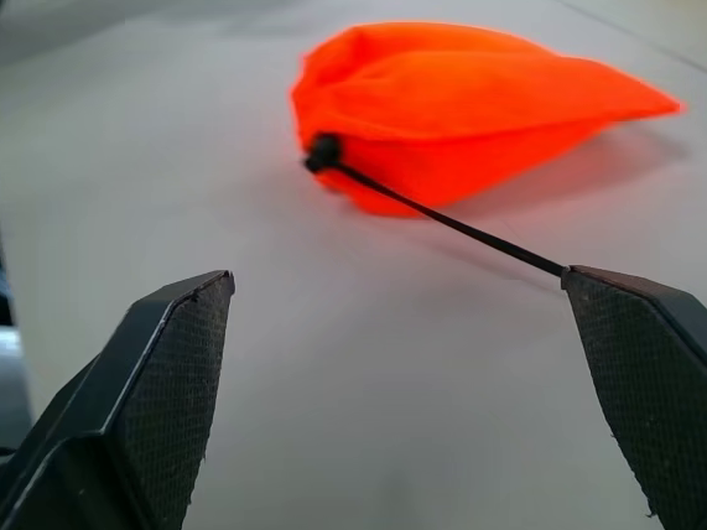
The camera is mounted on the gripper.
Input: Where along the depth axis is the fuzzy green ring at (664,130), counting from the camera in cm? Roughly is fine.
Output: No fuzzy green ring in view, so I can't say.
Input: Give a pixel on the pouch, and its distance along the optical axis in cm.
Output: (462,100), 22 centimetres
